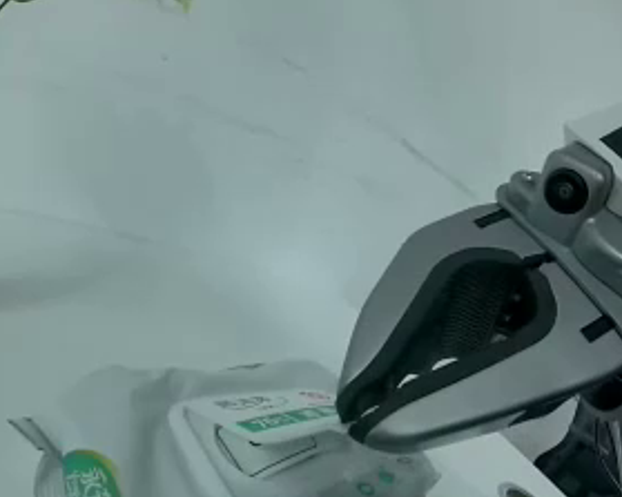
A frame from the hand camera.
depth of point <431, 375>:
108 millimeters
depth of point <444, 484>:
210 millimeters
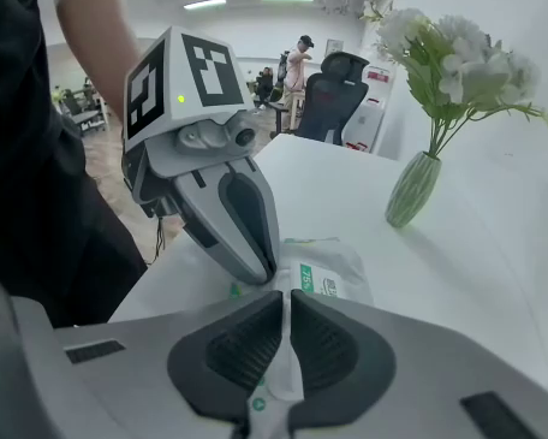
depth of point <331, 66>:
885 millimeters
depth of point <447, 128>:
173 millimeters
